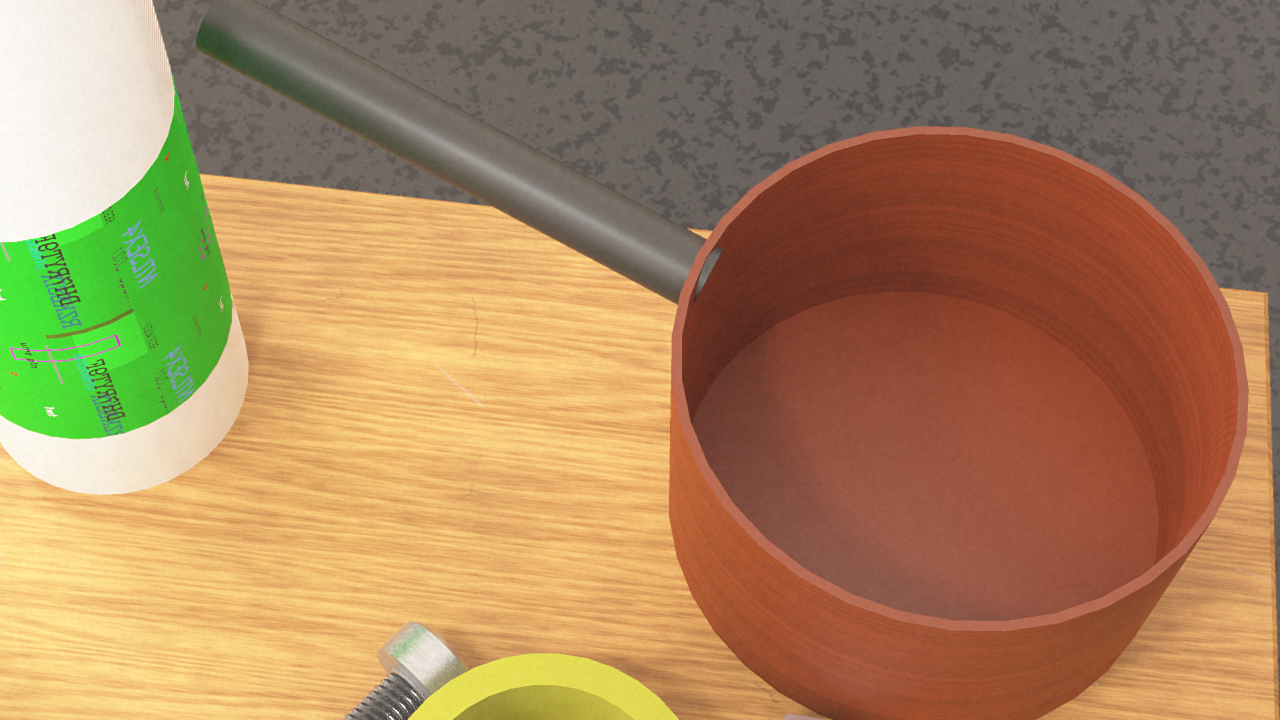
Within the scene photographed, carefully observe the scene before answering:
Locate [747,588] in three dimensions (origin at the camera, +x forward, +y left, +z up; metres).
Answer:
(0.646, -0.032, -0.067)

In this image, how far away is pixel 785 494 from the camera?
722 millimetres

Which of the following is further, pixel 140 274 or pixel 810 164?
pixel 810 164

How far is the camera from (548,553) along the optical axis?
71.4 cm

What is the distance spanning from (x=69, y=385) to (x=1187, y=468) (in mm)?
347

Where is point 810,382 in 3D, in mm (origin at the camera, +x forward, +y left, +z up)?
(743, -58, -8)

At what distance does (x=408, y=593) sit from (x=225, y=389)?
0.090 meters

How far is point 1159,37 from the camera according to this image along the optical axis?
1732mm

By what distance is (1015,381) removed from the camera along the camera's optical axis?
2.444 ft

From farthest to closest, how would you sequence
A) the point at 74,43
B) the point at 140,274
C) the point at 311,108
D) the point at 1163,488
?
the point at 1163,488, the point at 311,108, the point at 140,274, the point at 74,43

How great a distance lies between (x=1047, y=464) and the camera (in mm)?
730

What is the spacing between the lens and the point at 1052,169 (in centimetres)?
68.6

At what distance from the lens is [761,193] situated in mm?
672

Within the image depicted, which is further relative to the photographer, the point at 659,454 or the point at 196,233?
the point at 659,454

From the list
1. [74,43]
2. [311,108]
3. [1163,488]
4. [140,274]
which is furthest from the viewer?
[1163,488]

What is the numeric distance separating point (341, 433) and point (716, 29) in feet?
3.426

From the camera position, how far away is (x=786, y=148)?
1.671 m

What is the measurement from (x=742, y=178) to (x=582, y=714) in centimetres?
103.2

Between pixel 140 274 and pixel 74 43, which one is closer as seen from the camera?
pixel 74 43

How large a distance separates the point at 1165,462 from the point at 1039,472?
0.135 feet

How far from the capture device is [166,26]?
5.626 feet

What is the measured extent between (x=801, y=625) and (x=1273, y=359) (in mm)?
1042

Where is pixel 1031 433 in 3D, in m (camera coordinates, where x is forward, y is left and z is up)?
(0.735, -0.132, -0.025)
